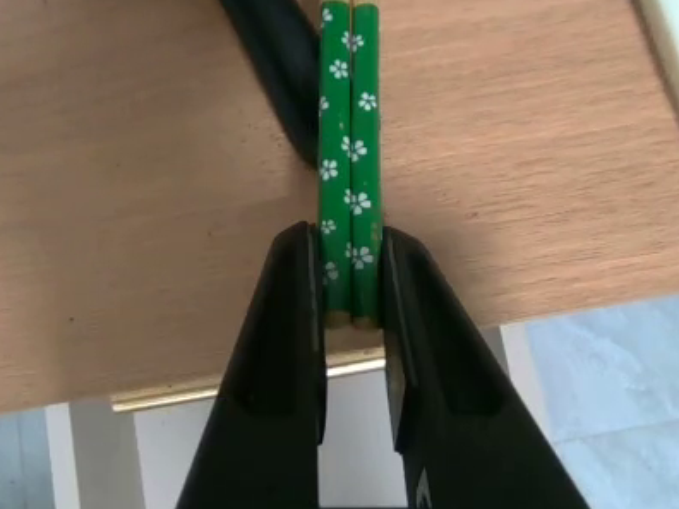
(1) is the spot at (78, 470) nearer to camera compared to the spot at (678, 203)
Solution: No.
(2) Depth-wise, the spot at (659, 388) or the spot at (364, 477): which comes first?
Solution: spot at (364, 477)
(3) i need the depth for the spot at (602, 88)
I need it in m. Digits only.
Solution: 0.166
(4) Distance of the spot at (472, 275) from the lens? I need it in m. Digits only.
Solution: 0.145
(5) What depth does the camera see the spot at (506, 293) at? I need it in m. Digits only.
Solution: 0.145
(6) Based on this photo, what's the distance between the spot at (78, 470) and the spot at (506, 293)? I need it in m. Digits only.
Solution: 0.354
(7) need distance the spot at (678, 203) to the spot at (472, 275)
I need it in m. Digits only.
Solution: 0.065
